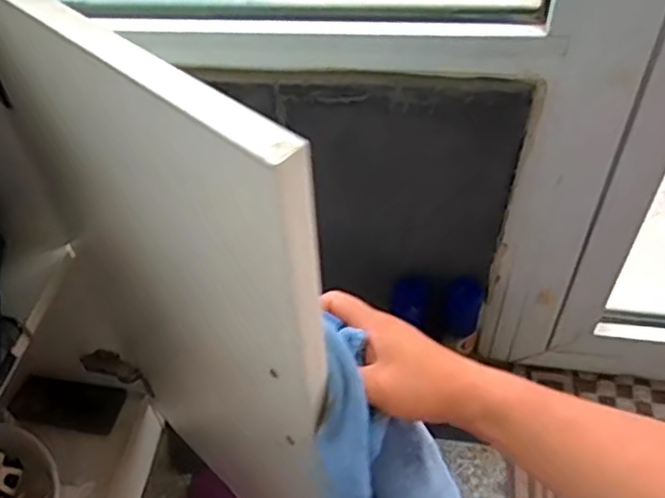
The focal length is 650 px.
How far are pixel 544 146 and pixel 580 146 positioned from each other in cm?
4.0

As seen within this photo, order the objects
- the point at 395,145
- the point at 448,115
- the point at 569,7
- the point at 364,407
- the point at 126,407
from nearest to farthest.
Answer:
the point at 364,407
the point at 569,7
the point at 448,115
the point at 395,145
the point at 126,407

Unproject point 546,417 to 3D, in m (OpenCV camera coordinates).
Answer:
(0.131, 0.104, 0.411)

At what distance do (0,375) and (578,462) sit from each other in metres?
0.483

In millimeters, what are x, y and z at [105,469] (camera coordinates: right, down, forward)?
(-306, 297, 848)

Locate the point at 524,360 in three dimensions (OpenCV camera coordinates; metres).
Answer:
(0.296, 0.174, 1.040)

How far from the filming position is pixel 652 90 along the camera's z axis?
0.696 meters

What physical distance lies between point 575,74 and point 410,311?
0.380 metres

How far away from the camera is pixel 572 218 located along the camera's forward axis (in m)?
0.843

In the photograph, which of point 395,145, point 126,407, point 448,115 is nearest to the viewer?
point 448,115

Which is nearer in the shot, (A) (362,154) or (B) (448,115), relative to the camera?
(B) (448,115)

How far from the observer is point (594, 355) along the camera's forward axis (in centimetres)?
101.4

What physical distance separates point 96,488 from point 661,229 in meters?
1.219

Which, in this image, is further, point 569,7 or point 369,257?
point 369,257

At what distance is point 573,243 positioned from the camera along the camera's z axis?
0.877 meters

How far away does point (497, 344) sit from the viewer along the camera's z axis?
103.1cm

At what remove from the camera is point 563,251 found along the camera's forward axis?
0.890 metres

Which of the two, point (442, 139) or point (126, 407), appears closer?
point (442, 139)

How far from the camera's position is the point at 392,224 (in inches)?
35.26

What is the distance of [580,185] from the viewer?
2.623ft

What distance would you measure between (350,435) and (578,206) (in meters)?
0.524

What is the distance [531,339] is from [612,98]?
425 mm

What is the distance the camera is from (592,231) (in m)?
0.861
